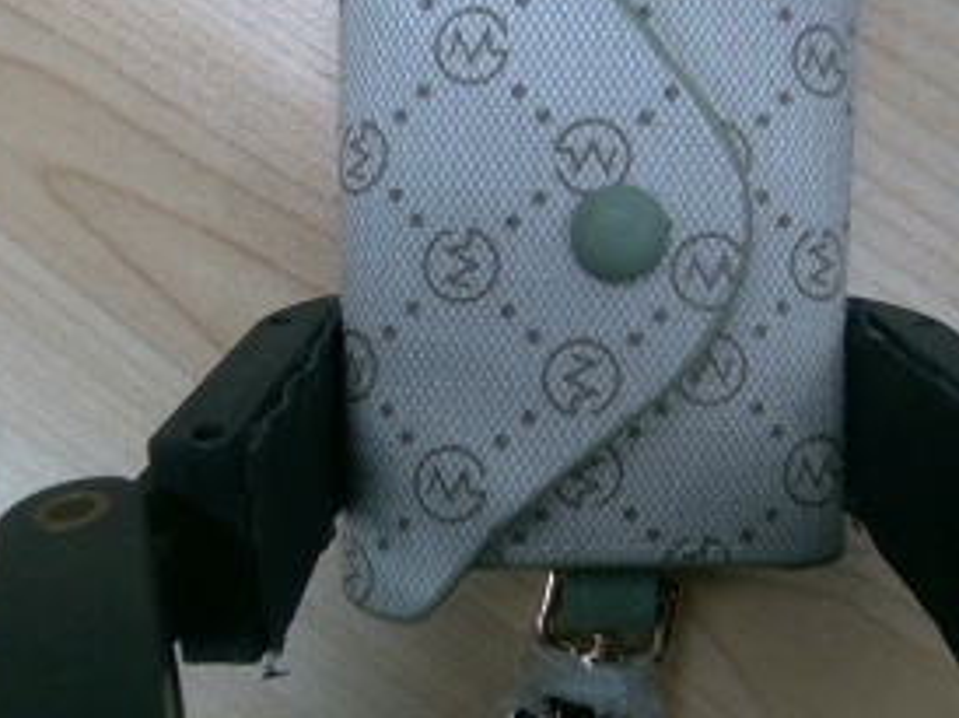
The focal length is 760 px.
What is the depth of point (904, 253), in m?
0.108
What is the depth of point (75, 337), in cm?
11.0
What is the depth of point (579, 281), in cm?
7.4
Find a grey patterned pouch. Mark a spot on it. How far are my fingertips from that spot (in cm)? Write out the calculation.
Where the fingertips would meet: at (587, 341), depth ≈ 11.2 cm
Grey patterned pouch: at (596, 22), depth ≈ 7.3 cm
Ahead = object depth − fingertip depth = 7.3 − 11.2 = -3.9 cm
Right of the fingertips ≈ -0.2 cm
Down from the fingertips ≈ -3.3 cm
Distance = √(ahead² + right² + down²) = √((-3.9)² + (-0.2)² + (-3.3)²) = 5.1 cm
